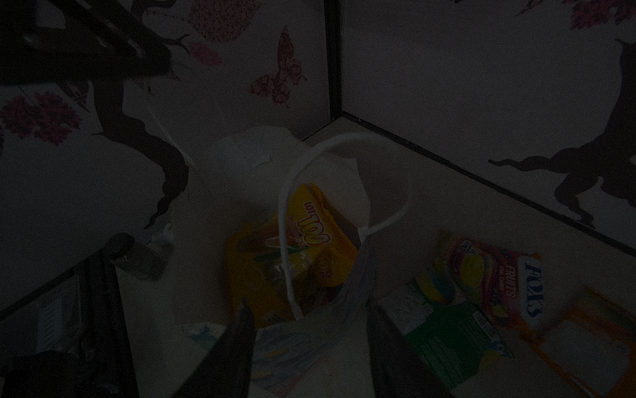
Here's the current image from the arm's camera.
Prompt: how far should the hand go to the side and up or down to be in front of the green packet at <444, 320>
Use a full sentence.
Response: In the plane at right angles to the fingers, the tool must move to align with the green packet at <444, 320> by 19 cm to the right and 20 cm down.

